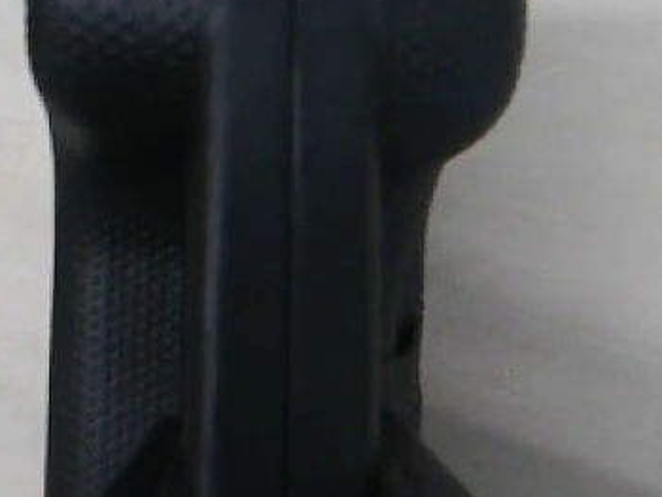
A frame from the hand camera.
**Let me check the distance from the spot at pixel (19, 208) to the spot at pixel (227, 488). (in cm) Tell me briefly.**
29.4cm or so.

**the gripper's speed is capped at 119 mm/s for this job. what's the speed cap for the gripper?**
it's capped at 119 mm/s.

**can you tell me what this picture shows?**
it's a close-up of a dark plastic object with textured sides and a seam down the middle, against a pale surface.

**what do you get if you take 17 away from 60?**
60 minus 17 is 43.

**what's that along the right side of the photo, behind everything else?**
a plain, pale greyish surface

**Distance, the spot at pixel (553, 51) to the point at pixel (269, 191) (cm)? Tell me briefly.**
About 20.5cm apart.

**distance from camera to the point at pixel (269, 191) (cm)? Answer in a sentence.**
I'd say 9.9cm.

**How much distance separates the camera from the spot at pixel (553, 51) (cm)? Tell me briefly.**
28.4cm, roughly.

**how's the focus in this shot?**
soft and a bit blurry

